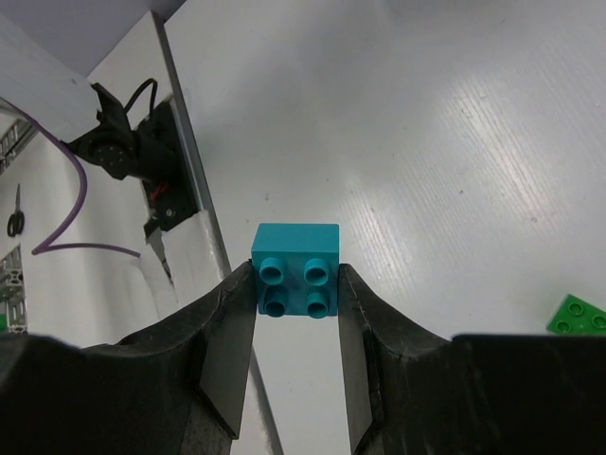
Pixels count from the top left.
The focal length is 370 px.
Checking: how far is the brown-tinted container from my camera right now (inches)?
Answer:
not found
Find a white table. Give the pixel, then the depth in inches.
Answer:
<426, 142>, 14.3 inches
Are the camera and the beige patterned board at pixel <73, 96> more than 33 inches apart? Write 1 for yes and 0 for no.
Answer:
can't see any beige patterned board
